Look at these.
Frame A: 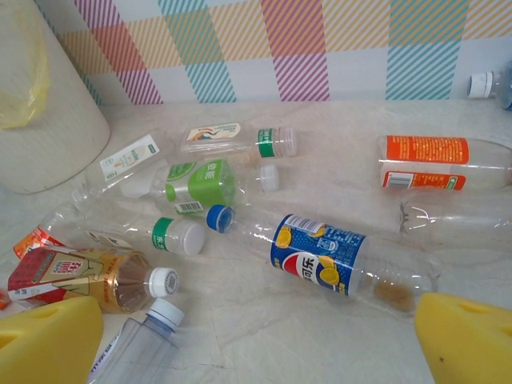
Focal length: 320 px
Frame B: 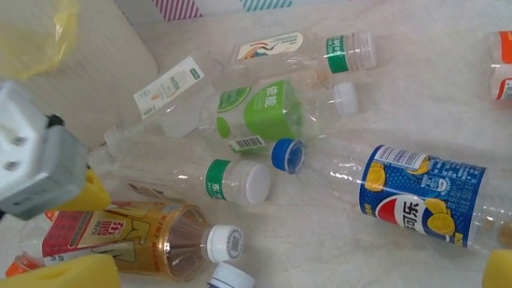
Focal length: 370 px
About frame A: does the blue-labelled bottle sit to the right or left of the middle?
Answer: right
